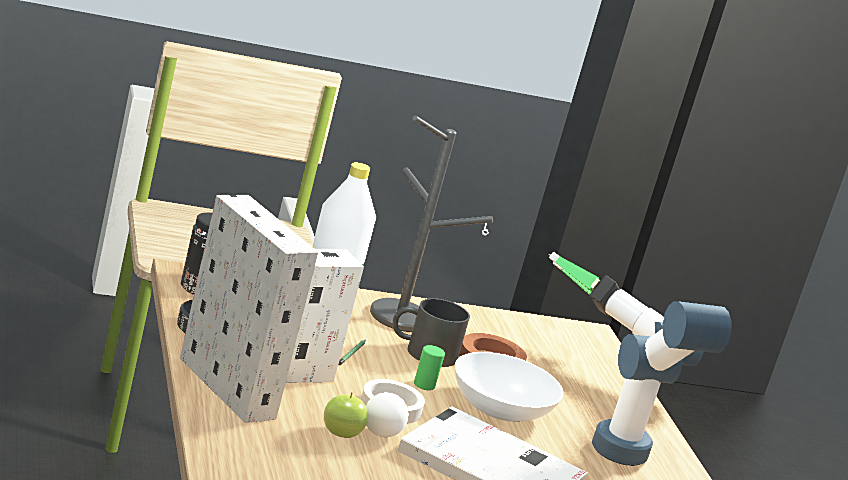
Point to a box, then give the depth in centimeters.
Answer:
[247, 307], 251.9 centimeters

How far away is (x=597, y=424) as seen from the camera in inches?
108.67

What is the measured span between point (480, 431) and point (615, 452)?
22.5 centimetres

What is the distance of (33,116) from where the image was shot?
18.913 ft

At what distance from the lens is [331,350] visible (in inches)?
106.38

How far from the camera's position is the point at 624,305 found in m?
2.988

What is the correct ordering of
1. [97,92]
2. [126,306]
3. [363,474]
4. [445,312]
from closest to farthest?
[363,474]
[445,312]
[126,306]
[97,92]

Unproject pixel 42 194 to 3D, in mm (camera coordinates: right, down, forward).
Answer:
(-1140, -136, 5174)

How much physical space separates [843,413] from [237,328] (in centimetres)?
307.4

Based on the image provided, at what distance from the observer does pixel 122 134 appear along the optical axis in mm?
4533

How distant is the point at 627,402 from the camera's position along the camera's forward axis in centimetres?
270.8

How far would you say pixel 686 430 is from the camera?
4789 mm

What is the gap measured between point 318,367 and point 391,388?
12.1 cm

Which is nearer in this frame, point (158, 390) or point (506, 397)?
point (506, 397)

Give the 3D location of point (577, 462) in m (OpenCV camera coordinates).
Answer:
(0.238, 0.346, 2.690)

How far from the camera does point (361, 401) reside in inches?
101.11

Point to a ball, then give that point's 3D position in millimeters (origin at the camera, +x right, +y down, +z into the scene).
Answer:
(386, 415), at (-56, 260, 2567)

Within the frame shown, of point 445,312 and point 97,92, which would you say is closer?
point 445,312

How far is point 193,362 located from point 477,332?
0.609 metres
